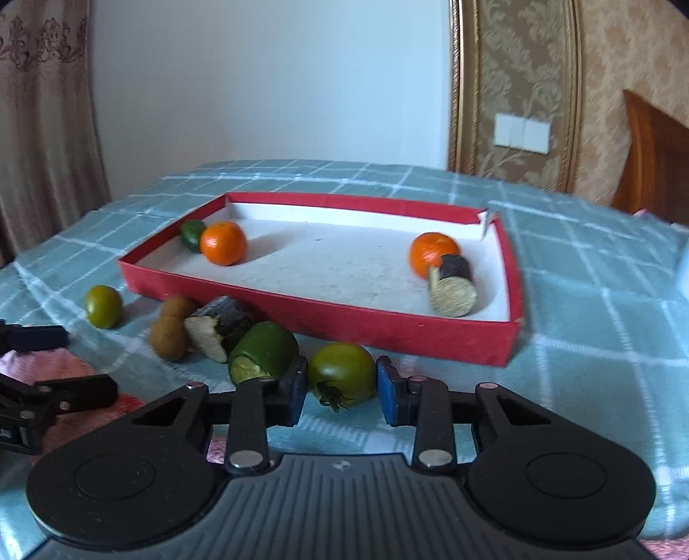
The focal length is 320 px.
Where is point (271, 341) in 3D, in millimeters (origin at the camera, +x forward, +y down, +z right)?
(166, 29, -37)

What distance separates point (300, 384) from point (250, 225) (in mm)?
294

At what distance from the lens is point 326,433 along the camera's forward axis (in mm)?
148

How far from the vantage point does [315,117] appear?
2.755ft

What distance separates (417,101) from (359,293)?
2.561 feet

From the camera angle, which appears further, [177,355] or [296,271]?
[296,271]

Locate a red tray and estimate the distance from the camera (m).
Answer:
(388,330), 0.182 m

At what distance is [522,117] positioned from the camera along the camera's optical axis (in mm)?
690

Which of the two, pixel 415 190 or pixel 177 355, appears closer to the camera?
pixel 177 355

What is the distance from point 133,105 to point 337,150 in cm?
76.5

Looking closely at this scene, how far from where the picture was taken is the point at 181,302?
208 mm

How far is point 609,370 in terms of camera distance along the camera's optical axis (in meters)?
0.163

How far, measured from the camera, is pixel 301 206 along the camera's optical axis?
0.363 m

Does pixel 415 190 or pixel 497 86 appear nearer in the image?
pixel 415 190

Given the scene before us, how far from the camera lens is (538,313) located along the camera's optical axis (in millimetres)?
221

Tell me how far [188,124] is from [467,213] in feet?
3.139

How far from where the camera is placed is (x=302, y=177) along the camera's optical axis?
55.4cm

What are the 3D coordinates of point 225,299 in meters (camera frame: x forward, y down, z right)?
(0.189, 0.008, -0.071)
